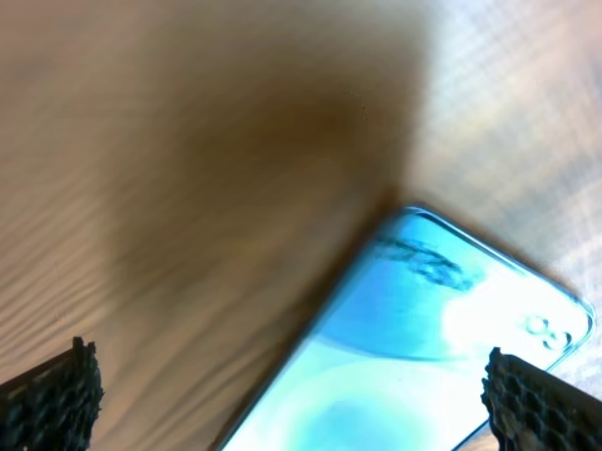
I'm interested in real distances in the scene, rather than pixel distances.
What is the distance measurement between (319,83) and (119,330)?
0.418 feet

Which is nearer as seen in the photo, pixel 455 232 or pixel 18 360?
pixel 455 232

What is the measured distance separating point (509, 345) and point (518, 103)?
7.9cm

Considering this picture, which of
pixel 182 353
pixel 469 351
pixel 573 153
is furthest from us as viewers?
pixel 182 353

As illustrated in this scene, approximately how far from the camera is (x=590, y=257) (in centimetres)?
12.8

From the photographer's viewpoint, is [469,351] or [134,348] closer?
[469,351]

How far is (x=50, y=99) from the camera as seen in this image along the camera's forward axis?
135mm

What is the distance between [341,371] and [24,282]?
0.134 m

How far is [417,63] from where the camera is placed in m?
0.115

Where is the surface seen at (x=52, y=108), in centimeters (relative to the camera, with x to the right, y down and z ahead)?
(-8.4, -4.0, 13.6)

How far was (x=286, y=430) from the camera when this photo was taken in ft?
0.536

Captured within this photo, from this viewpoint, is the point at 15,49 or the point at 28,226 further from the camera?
the point at 28,226

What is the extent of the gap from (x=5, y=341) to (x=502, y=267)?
208 millimetres

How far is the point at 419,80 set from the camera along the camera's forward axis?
0.116 meters

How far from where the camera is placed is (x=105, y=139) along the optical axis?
0.450 feet

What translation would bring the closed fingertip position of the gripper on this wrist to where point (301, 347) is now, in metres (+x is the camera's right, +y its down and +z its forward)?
(0.002, 0.010, 0.052)

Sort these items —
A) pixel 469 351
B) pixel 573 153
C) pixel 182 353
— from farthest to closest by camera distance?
pixel 182 353, pixel 469 351, pixel 573 153

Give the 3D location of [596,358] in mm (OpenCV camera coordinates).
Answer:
(103, 46, 141)

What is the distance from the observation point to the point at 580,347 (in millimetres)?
140

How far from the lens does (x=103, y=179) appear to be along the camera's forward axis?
0.469ft

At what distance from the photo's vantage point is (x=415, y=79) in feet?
0.382

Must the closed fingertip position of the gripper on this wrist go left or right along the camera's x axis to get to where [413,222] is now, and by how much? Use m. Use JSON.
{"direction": "right", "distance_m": 0.036}

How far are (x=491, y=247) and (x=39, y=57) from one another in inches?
6.23

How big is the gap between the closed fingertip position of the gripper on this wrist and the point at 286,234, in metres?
0.055

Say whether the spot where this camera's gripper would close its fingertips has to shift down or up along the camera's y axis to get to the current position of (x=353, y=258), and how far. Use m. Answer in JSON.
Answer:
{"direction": "up", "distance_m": 0.023}

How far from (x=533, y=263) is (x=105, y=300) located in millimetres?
158

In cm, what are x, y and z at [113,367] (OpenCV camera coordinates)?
(-8.3, 6.3, 17.7)
